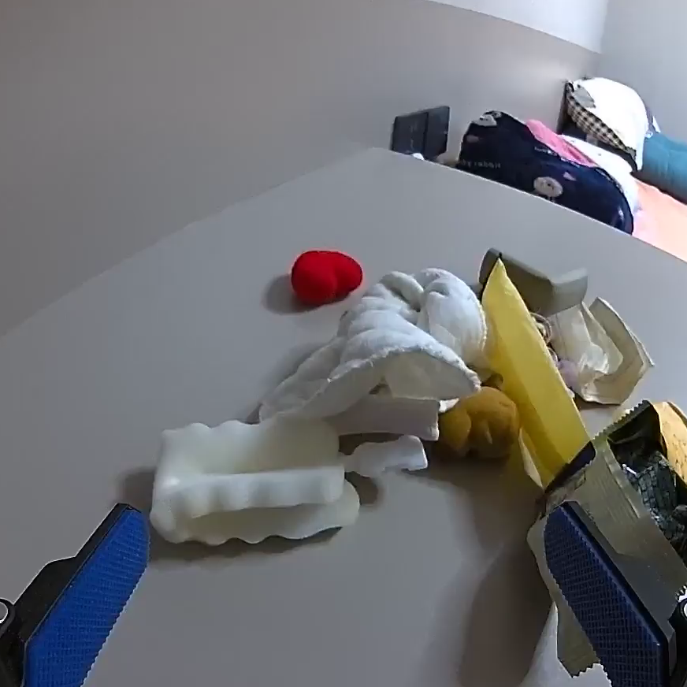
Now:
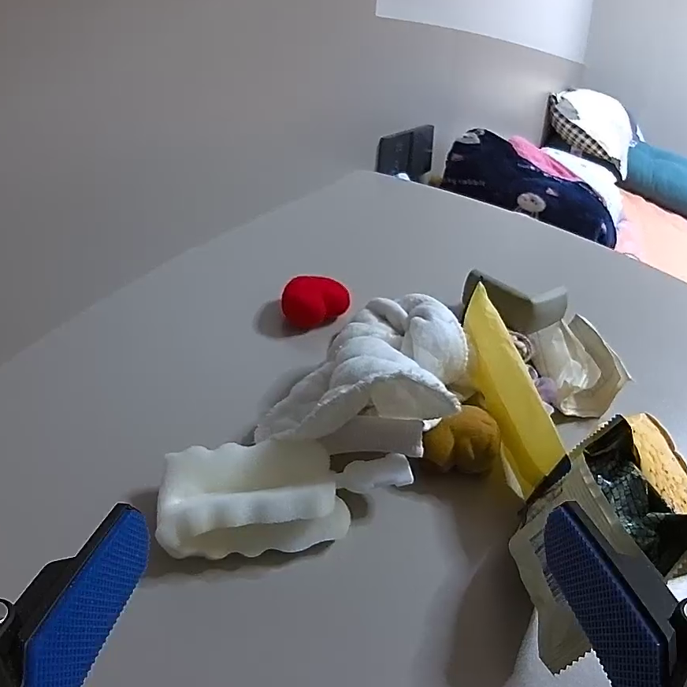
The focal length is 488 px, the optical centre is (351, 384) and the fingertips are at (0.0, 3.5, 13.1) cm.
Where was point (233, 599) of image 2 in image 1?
[236, 587]
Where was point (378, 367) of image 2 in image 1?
[393, 340]
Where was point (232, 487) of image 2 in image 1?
[232, 467]
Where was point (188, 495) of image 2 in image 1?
[186, 475]
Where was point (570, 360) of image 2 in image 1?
[591, 344]
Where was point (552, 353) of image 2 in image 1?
[572, 336]
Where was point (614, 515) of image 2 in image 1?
[642, 507]
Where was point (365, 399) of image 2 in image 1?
[378, 376]
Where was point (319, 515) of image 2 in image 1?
[326, 500]
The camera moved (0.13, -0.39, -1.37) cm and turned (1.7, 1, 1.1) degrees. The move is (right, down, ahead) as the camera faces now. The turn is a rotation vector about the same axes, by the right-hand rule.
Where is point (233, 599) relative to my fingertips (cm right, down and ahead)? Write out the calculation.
In image 1: (236, 587)
Lens distortion: too large to triangulate
Estimated depth ≈ 18.8 cm
Right of the camera ≈ -5.0 cm
Down from the camera ≈ 9.1 cm
Offset = (right, down, depth) − fingertips = (-5.0, 9.1, 18.8) − (0.0, 3.5, 13.1) = (-5.0, 5.6, 5.7) cm
Between the fingers? no
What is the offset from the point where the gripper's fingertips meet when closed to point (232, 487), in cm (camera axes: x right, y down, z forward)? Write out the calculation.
In image 1: (232, 467)
Lens distortion: small
Without the rotation = (232, 467) rotated by (-1.7, -1, -1.1) degrees = (224, 485)
Shift in x = 224 − 232 = -8 px, too small to triangulate
Estimated depth ≈ 20.0 cm
Right of the camera ≈ -5.1 cm
Down from the camera ≈ 4.4 cm
Offset = (right, down, depth) − fingertips = (-5.1, 4.4, 20.0) − (0.0, 3.5, 13.1) = (-5.1, 0.9, 6.9) cm
Between the fingers? no
